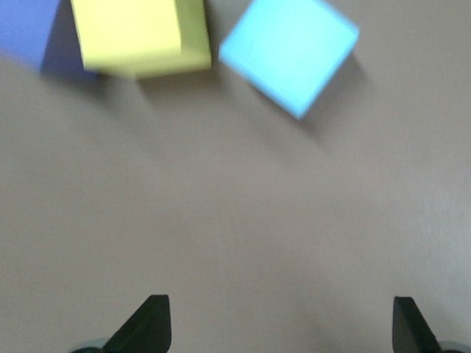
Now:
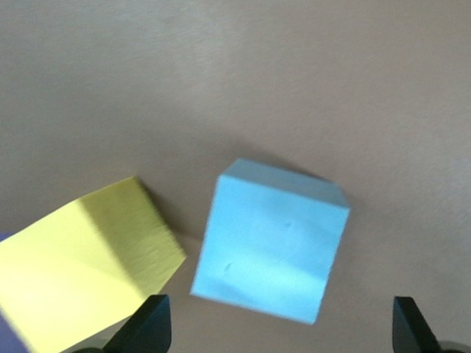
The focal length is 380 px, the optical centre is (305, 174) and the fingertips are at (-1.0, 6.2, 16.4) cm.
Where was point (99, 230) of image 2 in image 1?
out of view
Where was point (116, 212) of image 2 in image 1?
out of view
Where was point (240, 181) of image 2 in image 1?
out of view
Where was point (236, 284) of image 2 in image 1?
[254, 58]
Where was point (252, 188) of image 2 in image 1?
out of view
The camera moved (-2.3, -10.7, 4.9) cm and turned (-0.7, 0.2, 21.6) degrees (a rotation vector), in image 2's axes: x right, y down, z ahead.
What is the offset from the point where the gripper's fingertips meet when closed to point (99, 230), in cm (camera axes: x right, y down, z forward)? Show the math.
In image 1: out of view, so can't triangulate
Depth by eye ≈ 17.4 cm
Right of the camera = (x - centre x) · depth / focal length = (99 - 305) · 17.4 / 380 = -9.4 cm
Down from the camera = (y - centre y) · depth / focal length = (230 - 174) · 17.4 / 380 = 2.6 cm
From the fingertips = (right, down, depth) - fingertips = (-9.4, 2.6, 17.4) - (-1.0, 6.2, 16.4) = (-8.4, -3.6, 1.0) cm
Is that point where the fingertips would close? no
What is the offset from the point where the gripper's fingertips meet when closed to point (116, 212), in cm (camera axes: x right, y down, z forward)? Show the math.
In image 1: out of view, so can't triangulate
Depth by eye ≈ 19.3 cm
Right of the camera = (x - centre x) · depth / focal length = (116 - 305) · 19.3 / 380 = -9.6 cm
Down from the camera = (y - centre y) · depth / focal length = (212 - 174) · 19.3 / 380 = 1.9 cm
From the fingertips = (right, down, depth) - fingertips = (-9.6, 1.9, 19.3) - (-1.0, 6.2, 16.4) = (-8.6, -4.3, 2.9) cm
Is that point where the fingertips would close? no
